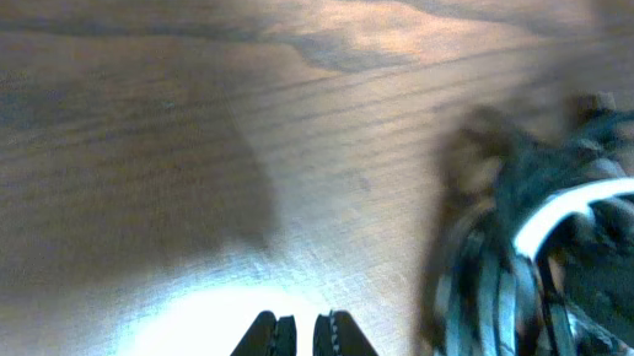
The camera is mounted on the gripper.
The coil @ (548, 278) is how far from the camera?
134 millimeters.
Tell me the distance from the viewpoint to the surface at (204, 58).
111 millimeters.
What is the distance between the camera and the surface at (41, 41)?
96 millimeters.
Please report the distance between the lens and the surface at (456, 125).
147 millimeters.
